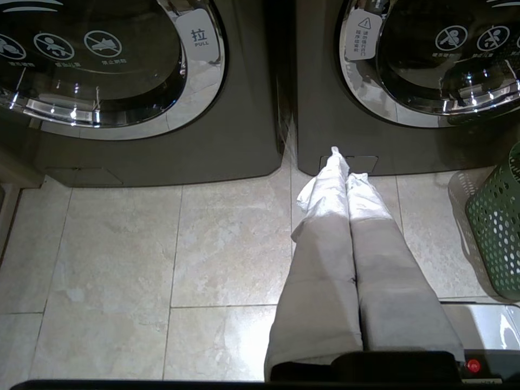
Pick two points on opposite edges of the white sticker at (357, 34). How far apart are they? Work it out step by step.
Physical size ≈ 5.4 cm
Opposite edges: (345, 32), (377, 39)
Size in the image = √((377 − 345)² + (39 − 32)²) = 33 px
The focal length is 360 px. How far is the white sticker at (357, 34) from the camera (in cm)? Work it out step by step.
Distance from the camera = focal length × physical size / size in the image = 360 × 5.4 / 33 = 58.9 cm
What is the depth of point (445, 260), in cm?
105.3
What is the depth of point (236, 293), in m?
1.01
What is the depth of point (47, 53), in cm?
59.3
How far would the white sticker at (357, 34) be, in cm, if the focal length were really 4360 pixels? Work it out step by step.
Distance from the camera = focal length × physical size / size in the image = 4360 × 5.4 / 33 = 713.5 cm
